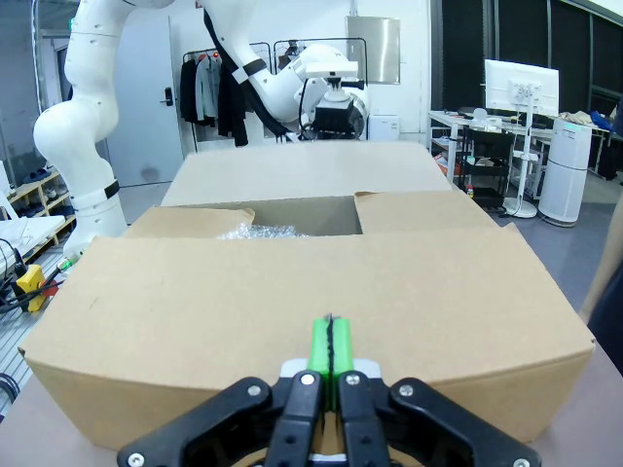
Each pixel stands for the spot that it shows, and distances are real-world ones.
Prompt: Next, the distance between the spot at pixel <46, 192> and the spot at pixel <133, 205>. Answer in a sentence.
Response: They're about 0.87m apart.

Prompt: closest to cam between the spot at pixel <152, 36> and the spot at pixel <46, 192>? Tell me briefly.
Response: Should be the spot at pixel <46, 192>.

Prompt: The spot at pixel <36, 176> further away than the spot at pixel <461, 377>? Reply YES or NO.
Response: YES

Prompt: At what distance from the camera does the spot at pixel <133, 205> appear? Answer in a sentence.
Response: The camera is 3.08m from the spot at pixel <133, 205>.

